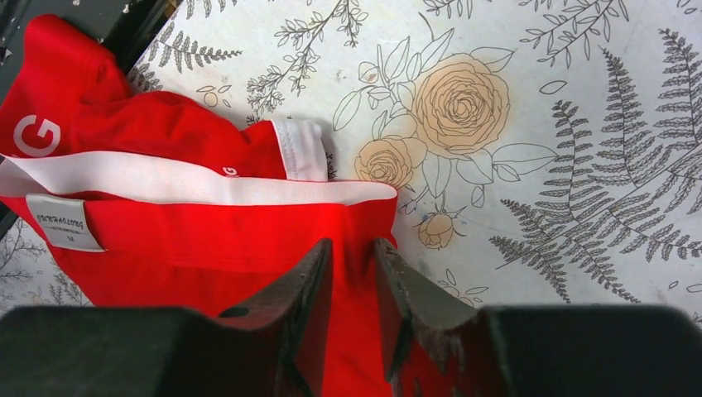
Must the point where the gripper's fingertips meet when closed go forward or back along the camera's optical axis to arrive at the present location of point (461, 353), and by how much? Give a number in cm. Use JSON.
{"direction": "back", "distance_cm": 11.3}

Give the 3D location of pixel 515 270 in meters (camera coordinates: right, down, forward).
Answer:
(0.076, 0.032, 0.169)

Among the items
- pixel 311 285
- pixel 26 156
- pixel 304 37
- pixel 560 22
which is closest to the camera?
pixel 311 285

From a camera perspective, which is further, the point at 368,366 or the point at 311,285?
the point at 368,366

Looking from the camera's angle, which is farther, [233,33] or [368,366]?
[368,366]

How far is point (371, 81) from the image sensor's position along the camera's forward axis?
0.154m

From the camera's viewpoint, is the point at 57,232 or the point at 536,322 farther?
the point at 57,232

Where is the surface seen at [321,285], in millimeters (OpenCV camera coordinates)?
(-9, 22, 96)

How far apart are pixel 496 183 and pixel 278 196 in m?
0.100

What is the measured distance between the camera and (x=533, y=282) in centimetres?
16.8

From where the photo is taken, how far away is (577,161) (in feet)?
0.480

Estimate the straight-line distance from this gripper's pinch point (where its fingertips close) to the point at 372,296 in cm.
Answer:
3.8

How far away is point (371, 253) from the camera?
0.163 metres

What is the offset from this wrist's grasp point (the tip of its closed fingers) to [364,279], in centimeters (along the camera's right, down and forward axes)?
(0.6, 1.8, 1.8)

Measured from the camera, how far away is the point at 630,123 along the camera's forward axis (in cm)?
13.7

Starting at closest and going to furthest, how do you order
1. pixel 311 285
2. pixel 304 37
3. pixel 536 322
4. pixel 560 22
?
pixel 536 322, pixel 311 285, pixel 560 22, pixel 304 37

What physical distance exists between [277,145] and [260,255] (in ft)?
0.189

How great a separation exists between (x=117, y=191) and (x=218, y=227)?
0.208 ft

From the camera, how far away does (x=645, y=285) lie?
0.157 meters

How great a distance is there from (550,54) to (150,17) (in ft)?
0.580

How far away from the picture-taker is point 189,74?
0.171m

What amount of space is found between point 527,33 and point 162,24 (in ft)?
0.530

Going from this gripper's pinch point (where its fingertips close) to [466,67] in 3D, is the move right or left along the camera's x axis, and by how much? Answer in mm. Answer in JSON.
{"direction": "right", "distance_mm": 46}

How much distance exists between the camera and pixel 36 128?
0.611ft

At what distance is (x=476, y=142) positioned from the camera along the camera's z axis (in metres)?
0.153

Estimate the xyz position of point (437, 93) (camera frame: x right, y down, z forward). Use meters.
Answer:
(0.035, -0.046, 0.149)

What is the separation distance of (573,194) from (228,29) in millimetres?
168
